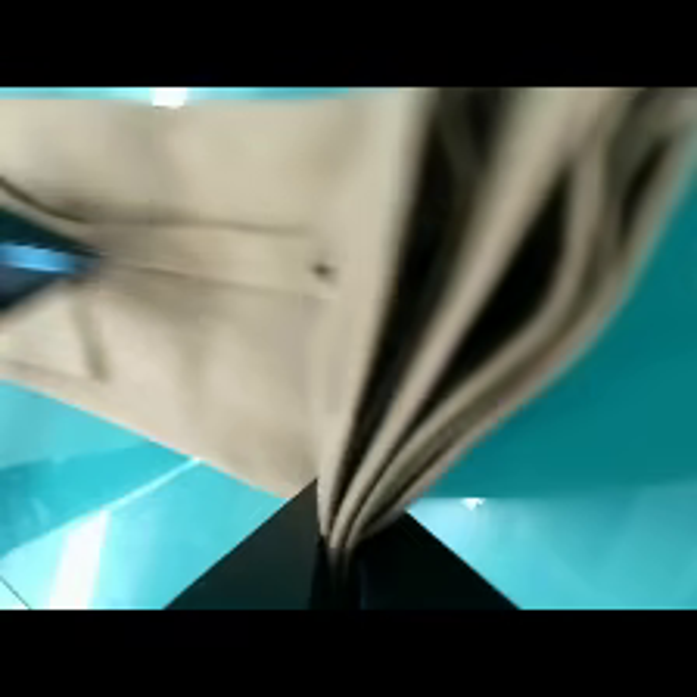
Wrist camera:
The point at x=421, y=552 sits 12.3 cm from the camera.
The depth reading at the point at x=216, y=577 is 11.6 cm.
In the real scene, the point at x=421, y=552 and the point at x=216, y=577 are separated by 3.5 cm, point to point.
